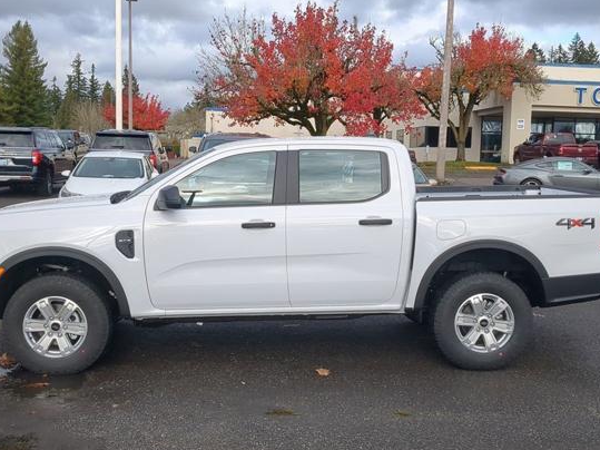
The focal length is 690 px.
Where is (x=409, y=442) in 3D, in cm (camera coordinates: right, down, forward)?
(68, 136, 431)

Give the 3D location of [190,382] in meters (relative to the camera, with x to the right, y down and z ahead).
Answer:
(-0.85, 1.22, 5.32)

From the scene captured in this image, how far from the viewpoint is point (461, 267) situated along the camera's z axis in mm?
5799

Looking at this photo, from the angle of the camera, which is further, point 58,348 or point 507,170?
point 507,170

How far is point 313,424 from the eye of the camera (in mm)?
4563

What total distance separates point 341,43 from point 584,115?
20.9 m

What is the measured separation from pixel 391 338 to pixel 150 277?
8.33 ft

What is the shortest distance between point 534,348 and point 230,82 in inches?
861

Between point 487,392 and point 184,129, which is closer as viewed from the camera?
point 487,392

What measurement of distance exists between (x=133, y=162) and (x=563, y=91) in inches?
1205

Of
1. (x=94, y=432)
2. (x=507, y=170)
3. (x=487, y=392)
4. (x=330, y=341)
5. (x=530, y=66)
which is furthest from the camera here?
(x=530, y=66)

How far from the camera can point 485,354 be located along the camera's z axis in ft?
18.5

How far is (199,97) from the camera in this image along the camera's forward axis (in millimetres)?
28975

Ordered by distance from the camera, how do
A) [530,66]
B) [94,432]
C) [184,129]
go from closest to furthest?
[94,432] → [530,66] → [184,129]

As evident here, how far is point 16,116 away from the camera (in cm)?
6749

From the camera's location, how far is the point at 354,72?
994 inches

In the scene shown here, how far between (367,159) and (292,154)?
0.63 metres

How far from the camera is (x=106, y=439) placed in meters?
4.29

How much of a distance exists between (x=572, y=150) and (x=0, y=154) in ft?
81.3

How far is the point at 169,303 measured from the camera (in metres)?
5.37

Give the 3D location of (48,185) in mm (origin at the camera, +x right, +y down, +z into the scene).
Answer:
(-7075, -1112, 19274)

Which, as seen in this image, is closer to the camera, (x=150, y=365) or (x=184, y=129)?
(x=150, y=365)

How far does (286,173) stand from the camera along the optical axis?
5.52 m
